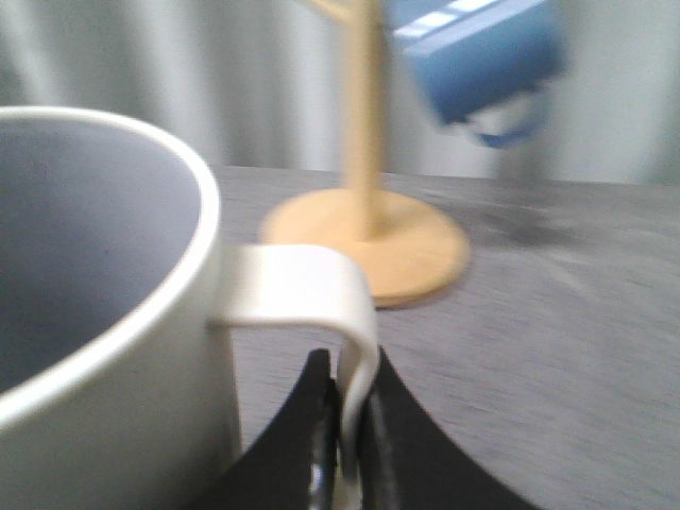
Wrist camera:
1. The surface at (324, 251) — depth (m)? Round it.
0.09 meters.
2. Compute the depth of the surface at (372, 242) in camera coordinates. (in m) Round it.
0.34 meters.
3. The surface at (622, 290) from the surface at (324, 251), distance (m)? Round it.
0.29 meters.
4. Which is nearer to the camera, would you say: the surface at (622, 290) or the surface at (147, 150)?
The surface at (147, 150).
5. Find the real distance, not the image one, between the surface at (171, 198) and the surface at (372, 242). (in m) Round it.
0.25 meters.
